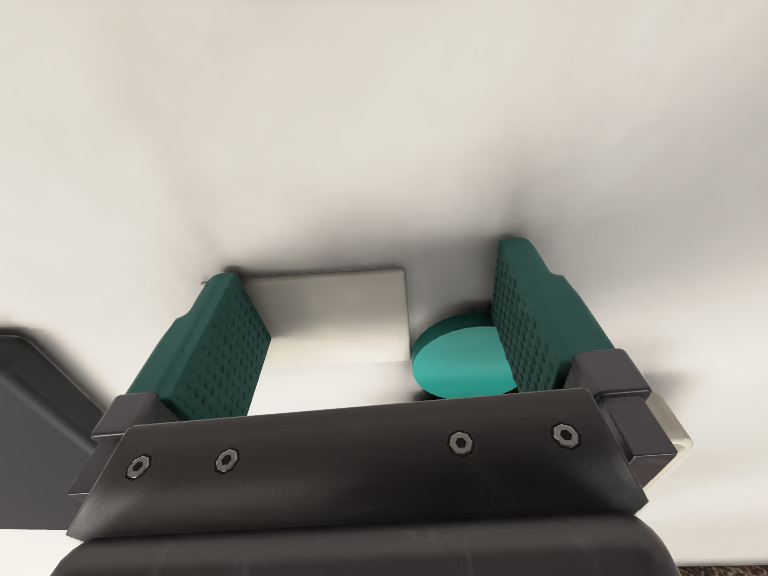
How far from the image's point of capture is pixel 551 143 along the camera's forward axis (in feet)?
0.313

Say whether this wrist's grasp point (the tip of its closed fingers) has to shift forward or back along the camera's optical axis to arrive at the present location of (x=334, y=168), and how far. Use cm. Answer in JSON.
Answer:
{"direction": "back", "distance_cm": 3.0}

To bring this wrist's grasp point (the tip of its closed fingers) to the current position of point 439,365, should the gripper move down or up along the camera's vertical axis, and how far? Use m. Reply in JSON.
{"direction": "down", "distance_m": 0.033}

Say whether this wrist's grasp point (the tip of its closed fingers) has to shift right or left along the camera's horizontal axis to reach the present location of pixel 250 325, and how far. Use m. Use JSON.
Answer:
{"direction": "left", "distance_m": 0.047}

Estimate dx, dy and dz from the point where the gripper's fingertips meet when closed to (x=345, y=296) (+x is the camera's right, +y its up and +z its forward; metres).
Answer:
(-0.010, -0.001, 0.000)

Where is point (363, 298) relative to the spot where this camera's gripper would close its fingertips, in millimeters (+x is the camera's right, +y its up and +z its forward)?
(-3, -2, 0)

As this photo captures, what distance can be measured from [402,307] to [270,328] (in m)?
0.058

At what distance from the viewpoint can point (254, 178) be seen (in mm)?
103

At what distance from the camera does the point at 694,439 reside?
0.700 ft

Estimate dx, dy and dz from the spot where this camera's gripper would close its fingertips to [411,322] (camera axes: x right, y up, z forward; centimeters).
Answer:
(1.7, -1.3, 1.3)

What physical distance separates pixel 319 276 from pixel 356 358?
50 mm

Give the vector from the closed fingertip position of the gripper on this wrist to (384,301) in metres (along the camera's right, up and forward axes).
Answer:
(0.005, -0.003, 0.001)

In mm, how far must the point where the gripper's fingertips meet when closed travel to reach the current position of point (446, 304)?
32

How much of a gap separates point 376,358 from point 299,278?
5.6cm

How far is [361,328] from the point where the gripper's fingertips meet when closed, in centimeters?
2.0

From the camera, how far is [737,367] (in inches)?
6.44

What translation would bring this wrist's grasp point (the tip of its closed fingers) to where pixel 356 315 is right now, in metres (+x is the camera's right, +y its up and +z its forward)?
(-0.006, -0.009, 0.007)

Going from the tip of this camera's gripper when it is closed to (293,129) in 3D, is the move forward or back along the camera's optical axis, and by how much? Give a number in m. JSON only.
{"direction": "back", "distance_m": 0.038}

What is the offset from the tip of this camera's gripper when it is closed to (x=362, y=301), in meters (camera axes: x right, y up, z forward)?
(-0.004, -0.003, 0.001)

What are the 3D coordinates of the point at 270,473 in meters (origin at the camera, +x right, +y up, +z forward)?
(-0.020, -0.033, 0.059)
